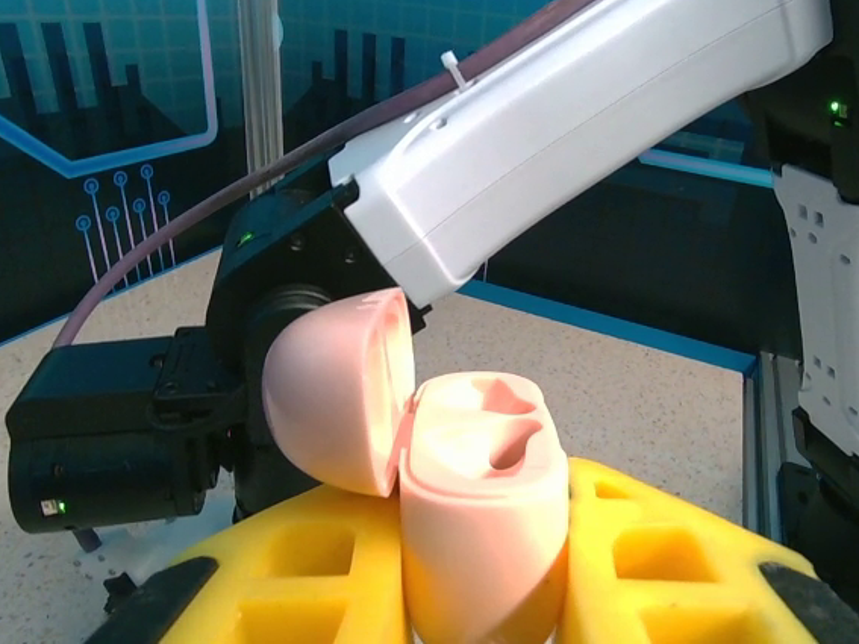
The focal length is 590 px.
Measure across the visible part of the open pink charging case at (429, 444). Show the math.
Physical size ≈ 4.5 cm
Edges: (325, 305), (557, 616)
Size in the image = √((557 − 325)² + (616 − 305)²) = 388 px
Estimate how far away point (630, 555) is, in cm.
6.7
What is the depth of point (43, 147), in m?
0.605
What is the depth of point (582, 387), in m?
0.617
